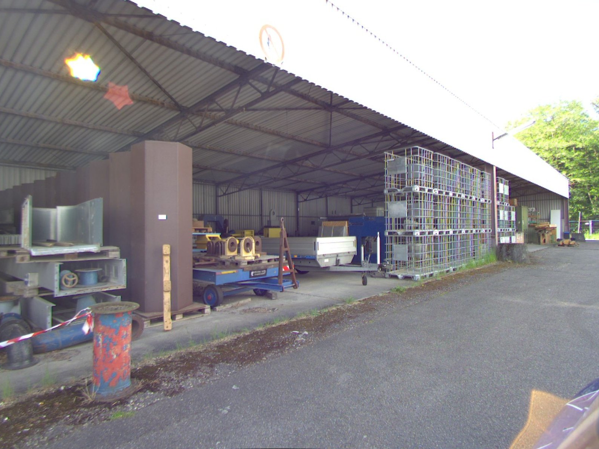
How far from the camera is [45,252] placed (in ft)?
13.9

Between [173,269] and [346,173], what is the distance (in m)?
19.4

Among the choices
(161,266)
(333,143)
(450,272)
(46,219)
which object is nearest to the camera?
(161,266)

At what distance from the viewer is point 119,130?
12368 millimetres

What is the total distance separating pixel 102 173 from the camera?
22.4 feet

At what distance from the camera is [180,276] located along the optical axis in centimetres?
566

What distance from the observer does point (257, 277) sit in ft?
22.4

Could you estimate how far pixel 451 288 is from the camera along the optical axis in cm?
897

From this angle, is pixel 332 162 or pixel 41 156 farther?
pixel 332 162

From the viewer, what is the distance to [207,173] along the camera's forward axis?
2032 centimetres

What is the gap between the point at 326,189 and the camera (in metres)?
29.5

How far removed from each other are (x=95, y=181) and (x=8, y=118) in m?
6.61

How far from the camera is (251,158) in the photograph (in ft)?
59.0

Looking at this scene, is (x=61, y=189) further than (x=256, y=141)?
No

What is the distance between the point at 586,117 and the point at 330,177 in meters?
36.7

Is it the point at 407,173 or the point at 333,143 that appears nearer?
the point at 407,173

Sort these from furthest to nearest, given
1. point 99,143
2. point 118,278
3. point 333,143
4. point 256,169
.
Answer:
point 256,169, point 333,143, point 99,143, point 118,278

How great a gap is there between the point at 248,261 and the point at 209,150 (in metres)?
9.97

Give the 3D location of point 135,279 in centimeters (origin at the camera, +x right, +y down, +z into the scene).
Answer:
(-253, 82, 561)

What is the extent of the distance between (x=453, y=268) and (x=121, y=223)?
9530 mm

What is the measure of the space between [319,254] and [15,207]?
9139 millimetres

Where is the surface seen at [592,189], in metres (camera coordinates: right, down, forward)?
(40.84, -4.69, 54.30)

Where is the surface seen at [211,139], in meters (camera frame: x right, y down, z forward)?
(-3.47, -3.25, 14.49)
